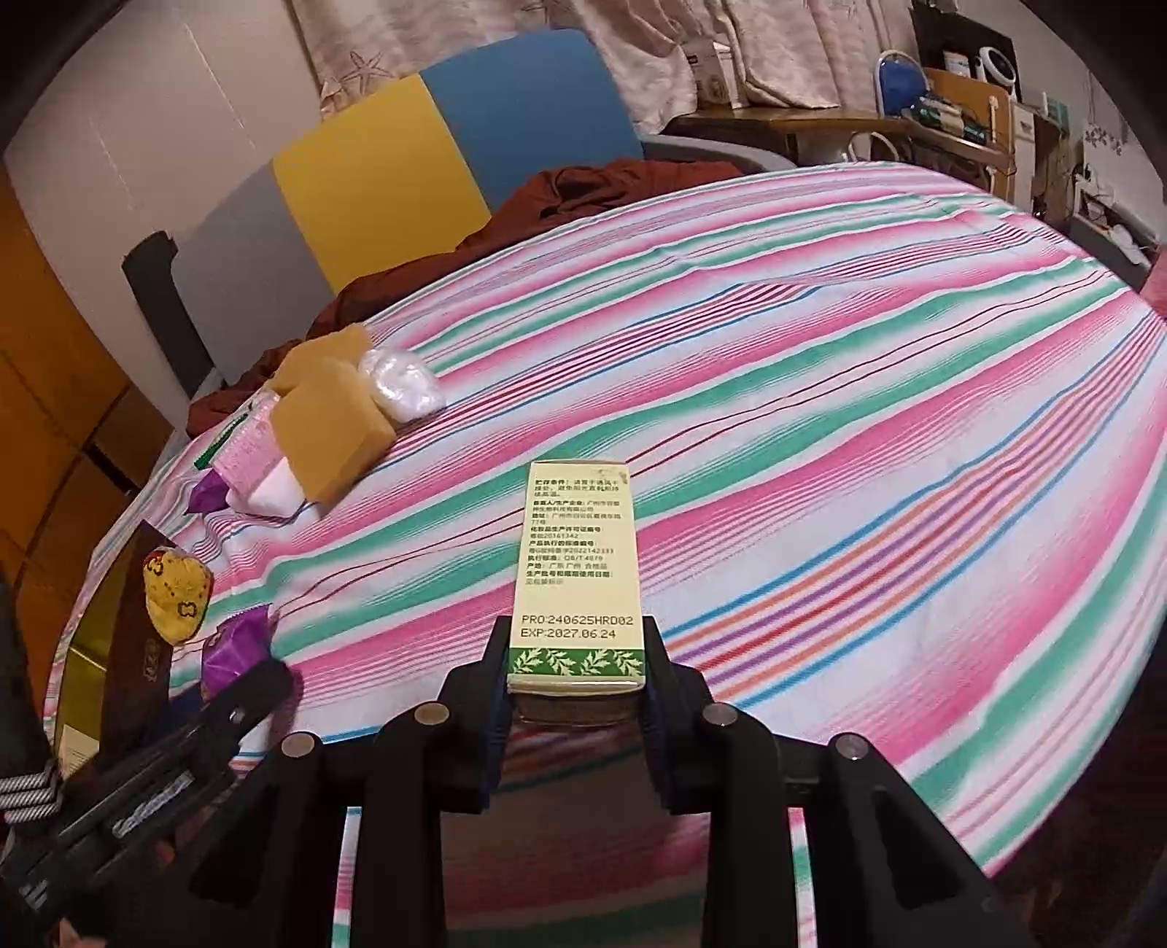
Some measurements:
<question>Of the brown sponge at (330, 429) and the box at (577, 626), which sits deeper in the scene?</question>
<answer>The brown sponge.</answer>
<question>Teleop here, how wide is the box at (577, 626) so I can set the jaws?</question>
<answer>2.9 centimetres.</answer>
